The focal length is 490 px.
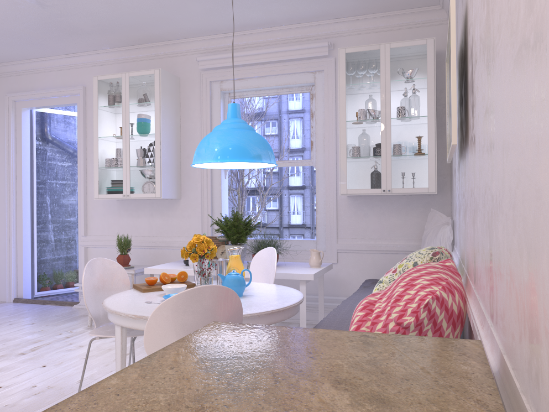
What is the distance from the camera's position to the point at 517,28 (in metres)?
0.84

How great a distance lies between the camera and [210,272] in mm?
3051

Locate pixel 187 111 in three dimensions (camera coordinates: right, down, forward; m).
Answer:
(-0.94, -1.01, 5.26)

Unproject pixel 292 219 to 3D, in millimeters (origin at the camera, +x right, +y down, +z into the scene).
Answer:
(302, 236, 8374)

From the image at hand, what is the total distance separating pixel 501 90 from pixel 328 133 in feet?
12.3

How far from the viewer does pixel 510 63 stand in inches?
36.6

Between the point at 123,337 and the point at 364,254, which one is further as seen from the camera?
the point at 364,254

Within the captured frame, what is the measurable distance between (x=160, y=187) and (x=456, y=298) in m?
3.57

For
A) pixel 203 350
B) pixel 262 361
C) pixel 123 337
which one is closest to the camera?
pixel 262 361

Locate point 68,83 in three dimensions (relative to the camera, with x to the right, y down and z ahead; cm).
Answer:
(-243, -144, 575)

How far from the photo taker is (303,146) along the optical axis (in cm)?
502

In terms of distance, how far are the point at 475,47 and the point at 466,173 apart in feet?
2.40

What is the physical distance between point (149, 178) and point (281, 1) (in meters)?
2.12

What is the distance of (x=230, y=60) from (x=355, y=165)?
176cm

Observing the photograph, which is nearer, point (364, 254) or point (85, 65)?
point (364, 254)

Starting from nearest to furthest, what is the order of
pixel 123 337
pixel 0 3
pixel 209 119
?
pixel 123 337, pixel 0 3, pixel 209 119

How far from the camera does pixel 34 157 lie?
6206 millimetres

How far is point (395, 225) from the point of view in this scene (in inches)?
181

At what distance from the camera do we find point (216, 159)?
295 centimetres

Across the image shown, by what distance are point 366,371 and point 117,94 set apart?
478cm

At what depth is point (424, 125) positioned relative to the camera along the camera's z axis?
412cm

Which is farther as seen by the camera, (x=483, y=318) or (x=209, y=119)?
(x=209, y=119)

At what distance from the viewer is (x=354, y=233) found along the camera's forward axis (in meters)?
4.71
